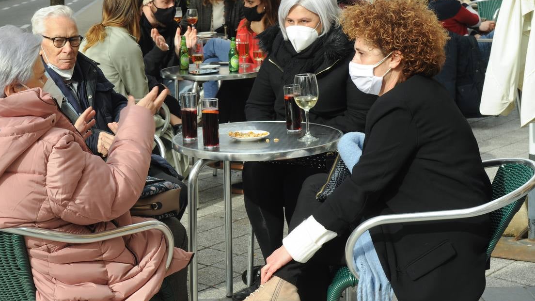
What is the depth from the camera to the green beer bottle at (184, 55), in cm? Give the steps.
Opposite edges: (184, 35), (184, 70)
Physical size across the view ≈ 27.3 cm
Size in pixels = 70 − 35 = 35 px
Focal length ≈ 760 px
Depth = focal length × physical size ÷ size in pixels = 760 × 27.3 ÷ 35 = 592.8 cm
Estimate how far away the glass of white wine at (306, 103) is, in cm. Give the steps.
Opposite edges: (305, 73), (305, 142)
Physical size across the view ≈ 31.1 cm
Size in pixels = 142 − 73 = 69 px
Depth = focal length × physical size ÷ size in pixels = 760 × 31.1 ÷ 69 = 342.6 cm
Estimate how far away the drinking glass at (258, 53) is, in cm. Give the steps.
Opposite edges: (254, 36), (259, 66)
Physical size across the view ≈ 23.8 cm
Size in pixels = √((259 − 254)² + (66 − 36)²) = 30 px
Depth = focal length × physical size ÷ size in pixels = 760 × 23.8 ÷ 30 = 602.9 cm
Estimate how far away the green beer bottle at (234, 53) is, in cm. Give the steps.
Opposite edges: (234, 37), (234, 72)
Physical size across the view ≈ 25.8 cm
Size in pixels = 72 − 37 = 35 px
Depth = focal length × physical size ÷ size in pixels = 760 × 25.8 ÷ 35 = 560.2 cm
